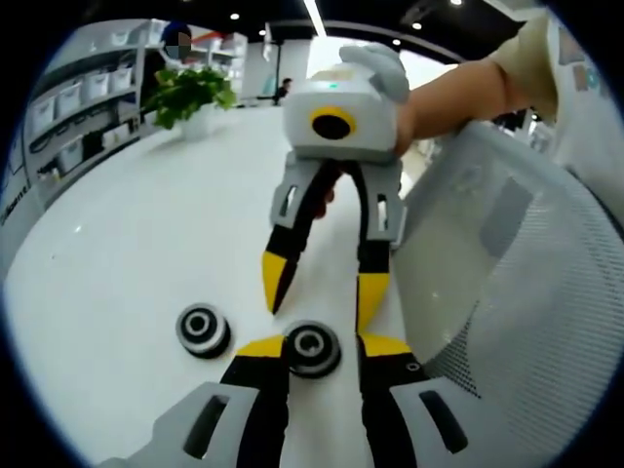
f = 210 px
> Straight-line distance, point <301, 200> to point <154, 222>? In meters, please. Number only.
0.241
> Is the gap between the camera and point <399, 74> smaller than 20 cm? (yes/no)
Yes
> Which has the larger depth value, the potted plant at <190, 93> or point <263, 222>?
potted plant at <190, 93>
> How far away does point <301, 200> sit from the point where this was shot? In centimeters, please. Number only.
15.4
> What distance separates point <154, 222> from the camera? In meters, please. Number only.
0.233
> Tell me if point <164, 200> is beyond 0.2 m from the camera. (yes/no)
Yes
